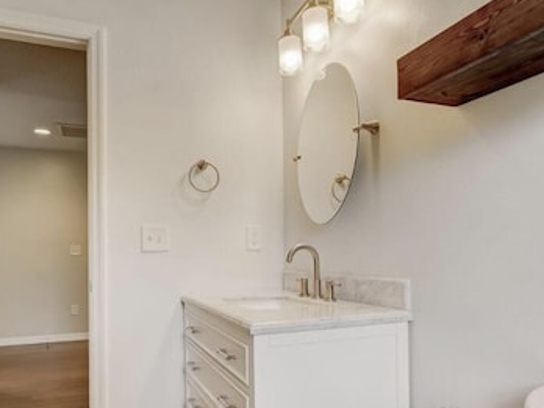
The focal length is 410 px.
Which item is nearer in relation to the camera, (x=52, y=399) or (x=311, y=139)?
(x=311, y=139)

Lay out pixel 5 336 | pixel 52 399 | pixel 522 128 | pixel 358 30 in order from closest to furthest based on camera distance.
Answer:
pixel 522 128, pixel 358 30, pixel 52 399, pixel 5 336

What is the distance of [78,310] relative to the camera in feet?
16.1

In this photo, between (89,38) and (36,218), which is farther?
(36,218)

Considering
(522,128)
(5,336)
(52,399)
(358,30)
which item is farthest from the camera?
(5,336)

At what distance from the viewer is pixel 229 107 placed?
2160mm

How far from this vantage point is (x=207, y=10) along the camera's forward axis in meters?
2.18

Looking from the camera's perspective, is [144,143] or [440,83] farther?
[144,143]

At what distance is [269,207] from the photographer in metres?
2.20

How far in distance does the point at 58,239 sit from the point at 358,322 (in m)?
4.62

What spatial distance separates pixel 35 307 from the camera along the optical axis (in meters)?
4.66

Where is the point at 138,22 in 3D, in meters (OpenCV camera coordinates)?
(-0.65, -0.85, 2.03)

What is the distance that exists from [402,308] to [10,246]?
15.7 ft

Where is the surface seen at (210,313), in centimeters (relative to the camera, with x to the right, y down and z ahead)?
(-24, 42, 150)

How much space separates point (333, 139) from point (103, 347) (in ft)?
4.47

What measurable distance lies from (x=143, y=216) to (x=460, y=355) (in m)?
1.42

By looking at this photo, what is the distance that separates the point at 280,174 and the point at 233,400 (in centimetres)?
127

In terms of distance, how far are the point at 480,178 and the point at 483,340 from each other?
0.43 m

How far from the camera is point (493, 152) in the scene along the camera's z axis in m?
1.13

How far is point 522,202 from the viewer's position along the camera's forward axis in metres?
1.04

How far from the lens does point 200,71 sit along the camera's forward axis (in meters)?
2.12

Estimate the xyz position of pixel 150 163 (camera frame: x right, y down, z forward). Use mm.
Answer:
(-585, -184, 1960)

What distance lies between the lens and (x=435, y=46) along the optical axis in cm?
110
